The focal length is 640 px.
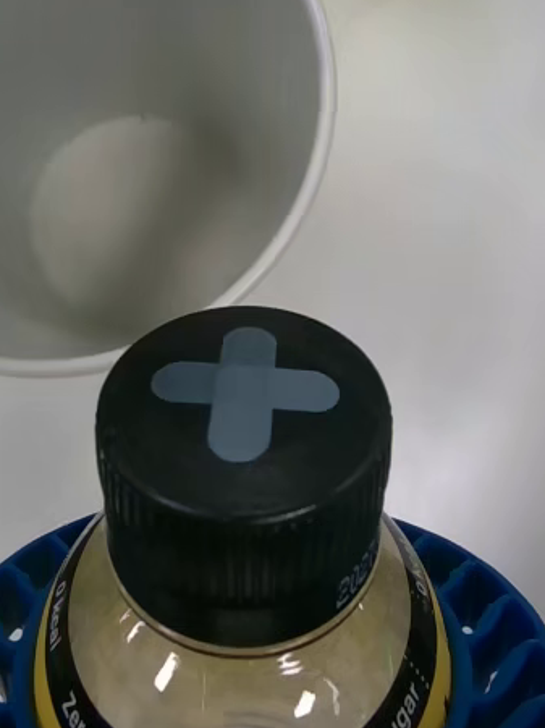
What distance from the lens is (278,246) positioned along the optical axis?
22.0 cm

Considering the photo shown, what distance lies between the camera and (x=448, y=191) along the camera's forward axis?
457 mm

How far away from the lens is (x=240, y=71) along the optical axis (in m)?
0.324

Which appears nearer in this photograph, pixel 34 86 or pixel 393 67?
pixel 34 86

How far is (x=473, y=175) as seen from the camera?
1.502 feet

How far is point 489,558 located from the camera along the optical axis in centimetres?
45.6

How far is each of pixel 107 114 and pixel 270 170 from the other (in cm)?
15.4

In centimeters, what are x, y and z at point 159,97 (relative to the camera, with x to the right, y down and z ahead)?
(-7.7, -18.0, 41.6)

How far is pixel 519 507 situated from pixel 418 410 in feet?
0.322

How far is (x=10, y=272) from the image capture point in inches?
14.95

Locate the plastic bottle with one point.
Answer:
(243,610)

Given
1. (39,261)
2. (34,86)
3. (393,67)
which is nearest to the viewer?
(34,86)

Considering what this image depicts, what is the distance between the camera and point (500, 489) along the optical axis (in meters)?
0.457

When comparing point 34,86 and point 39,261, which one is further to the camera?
point 39,261

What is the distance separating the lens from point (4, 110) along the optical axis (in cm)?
35.8

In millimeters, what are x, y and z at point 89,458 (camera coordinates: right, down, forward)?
(-126, 64, 436)

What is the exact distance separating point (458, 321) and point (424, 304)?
0.027 metres

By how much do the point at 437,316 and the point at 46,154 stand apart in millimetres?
297
